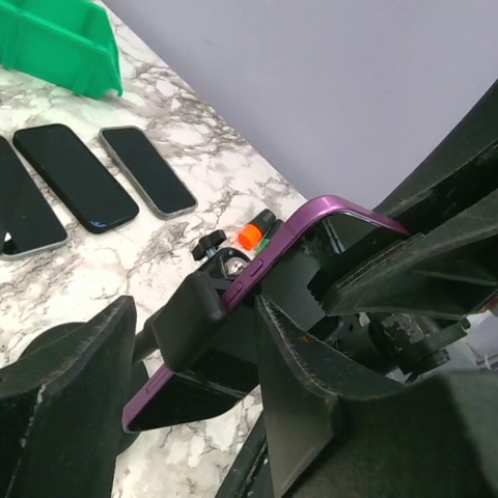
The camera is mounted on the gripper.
<question>In a camera coordinate system whose z axis points into the scene, would the glossy dark phone @ <166, 196> sit at a lower z than the purple-edged phone @ <164, 388>?</question>
<answer>no</answer>
<question>Using a heat-style depth colormap where near is light and far is dark, would the purple-edged phone @ <164, 388> or the glossy dark phone @ <166, 196> be the darker patch? Answer the purple-edged phone @ <164, 388> or the glossy dark phone @ <166, 196>.</question>
<answer>the glossy dark phone</answer>
<question>I want to add a text label beside the glossy dark phone @ <166, 196> on its side away from the gripper. Should it go to the right or left of the glossy dark phone @ <166, 196>?</question>
<answer>left</answer>
